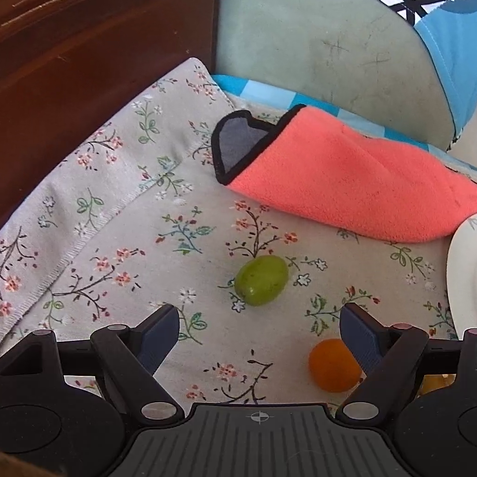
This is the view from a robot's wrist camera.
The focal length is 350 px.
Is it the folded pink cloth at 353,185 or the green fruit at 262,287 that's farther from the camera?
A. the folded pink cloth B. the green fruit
A
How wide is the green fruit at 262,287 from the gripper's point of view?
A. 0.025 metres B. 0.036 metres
B
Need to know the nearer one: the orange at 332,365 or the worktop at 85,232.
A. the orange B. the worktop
A
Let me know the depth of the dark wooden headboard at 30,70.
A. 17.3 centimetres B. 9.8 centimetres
A
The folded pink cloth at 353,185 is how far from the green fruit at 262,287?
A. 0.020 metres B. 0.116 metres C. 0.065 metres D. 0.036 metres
B
